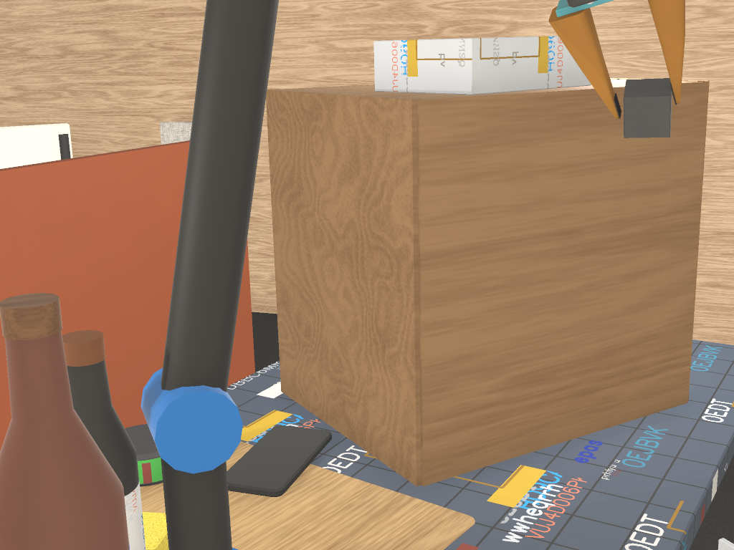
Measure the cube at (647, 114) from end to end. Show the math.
Physical span ≈ 4.9 cm
Edges: (647, 79), (647, 137)
Apparent span = 137 - 79 = 58 px
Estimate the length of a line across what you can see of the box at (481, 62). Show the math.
Physical span ≈ 5.1 cm
Edges: (481, 38), (483, 93)
Apparent span = sqrt((483 - 481)^2 + (93 - 38)^2) = 55 px
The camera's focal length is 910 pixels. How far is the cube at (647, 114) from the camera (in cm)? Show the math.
Distance = focal length * physical span / apparent span = 910 * 4.9 / 58 = 76.9 cm
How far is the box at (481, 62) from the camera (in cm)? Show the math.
Distance = focal length * physical span / apparent span = 910 * 5.1 / 55 = 84.4 cm
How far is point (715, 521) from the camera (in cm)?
204.0
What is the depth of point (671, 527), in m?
0.819
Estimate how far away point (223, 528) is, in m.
0.685
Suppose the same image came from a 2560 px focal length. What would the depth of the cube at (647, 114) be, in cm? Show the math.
Distance = focal length * physical span / apparent span = 2560 * 4.9 / 58 = 216.3 cm
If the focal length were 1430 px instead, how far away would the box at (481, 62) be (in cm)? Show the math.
Distance = focal length * physical span / apparent span = 1430 * 5.1 / 55 = 132.6 cm
